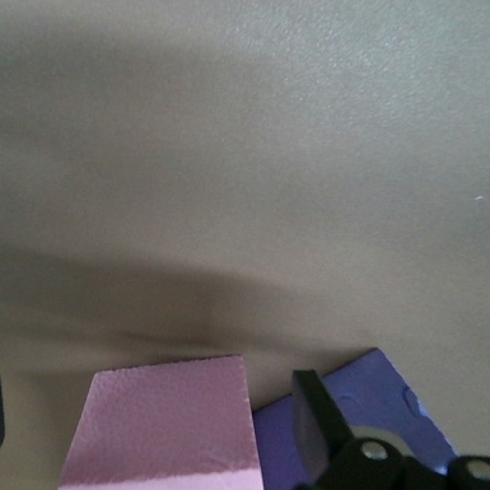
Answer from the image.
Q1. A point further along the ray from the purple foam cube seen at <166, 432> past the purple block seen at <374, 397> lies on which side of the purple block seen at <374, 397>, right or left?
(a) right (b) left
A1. a

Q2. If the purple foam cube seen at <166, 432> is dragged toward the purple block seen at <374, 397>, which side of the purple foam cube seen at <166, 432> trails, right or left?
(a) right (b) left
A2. b

